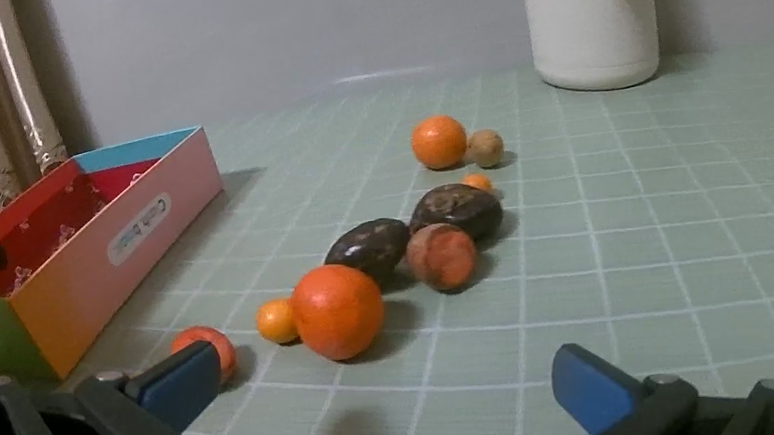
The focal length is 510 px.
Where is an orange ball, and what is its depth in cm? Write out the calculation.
Location: (337, 303)
Endpoints: (298, 283), (374, 337)
Size in pixels = √((374 - 298)² + (337 - 283)²) = 93 px
Physical size ≈ 3.9 cm
Distance from the camera = focal length × physical size / size in pixels = 510 × 3.9 / 93 = 21.4 cm
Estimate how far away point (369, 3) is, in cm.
58.6
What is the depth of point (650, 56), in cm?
43.2
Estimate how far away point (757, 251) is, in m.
0.207
